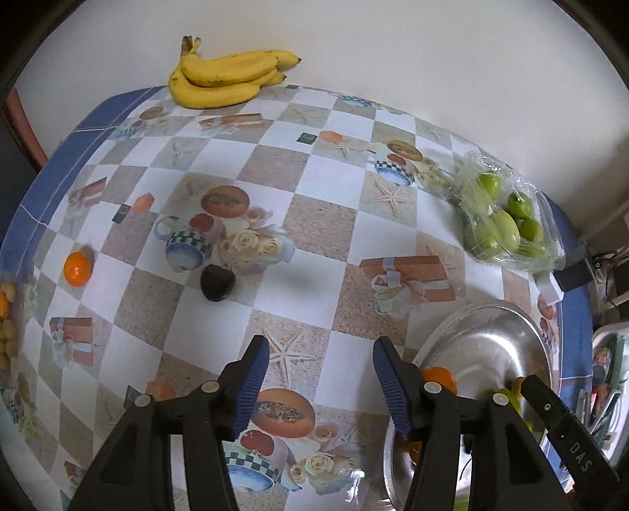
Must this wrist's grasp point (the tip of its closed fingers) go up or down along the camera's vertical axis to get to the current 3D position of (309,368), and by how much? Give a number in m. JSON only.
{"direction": "down", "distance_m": 0.037}

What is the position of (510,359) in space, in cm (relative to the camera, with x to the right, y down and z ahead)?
(21.5, 9.4, 19.6)

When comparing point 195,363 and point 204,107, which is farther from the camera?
point 204,107

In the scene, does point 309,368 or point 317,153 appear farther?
point 317,153

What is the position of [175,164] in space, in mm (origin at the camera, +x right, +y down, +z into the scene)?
(-172, -135, 232)

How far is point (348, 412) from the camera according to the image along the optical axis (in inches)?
6.68

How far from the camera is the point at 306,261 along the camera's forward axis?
0.209 metres

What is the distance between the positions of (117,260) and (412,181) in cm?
34.6

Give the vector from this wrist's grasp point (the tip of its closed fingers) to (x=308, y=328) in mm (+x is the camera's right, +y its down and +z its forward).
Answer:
(-8, 7, 60)

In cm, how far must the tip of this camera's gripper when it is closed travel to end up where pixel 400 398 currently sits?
6.7

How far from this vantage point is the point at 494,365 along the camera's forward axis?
194mm

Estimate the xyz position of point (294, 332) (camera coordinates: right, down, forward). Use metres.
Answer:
(-0.019, 0.045, 0.188)

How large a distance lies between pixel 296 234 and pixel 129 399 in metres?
0.220

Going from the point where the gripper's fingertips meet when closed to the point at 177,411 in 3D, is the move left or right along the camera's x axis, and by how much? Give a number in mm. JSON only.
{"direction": "left", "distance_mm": 45}

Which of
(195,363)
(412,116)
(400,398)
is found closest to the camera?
(400,398)

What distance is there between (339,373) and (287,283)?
8.5cm

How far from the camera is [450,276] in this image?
224 millimetres

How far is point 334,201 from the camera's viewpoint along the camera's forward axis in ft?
0.773

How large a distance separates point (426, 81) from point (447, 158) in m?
0.142

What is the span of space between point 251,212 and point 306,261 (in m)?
0.073

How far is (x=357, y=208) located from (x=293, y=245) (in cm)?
7.8

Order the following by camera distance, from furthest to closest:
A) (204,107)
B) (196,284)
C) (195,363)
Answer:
(204,107) → (196,284) → (195,363)

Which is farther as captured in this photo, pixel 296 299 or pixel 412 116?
pixel 412 116

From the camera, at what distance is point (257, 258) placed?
205 mm

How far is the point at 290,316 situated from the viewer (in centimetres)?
19.2

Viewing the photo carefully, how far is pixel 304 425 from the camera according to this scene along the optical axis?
0.533 feet

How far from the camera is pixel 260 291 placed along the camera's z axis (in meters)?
0.196
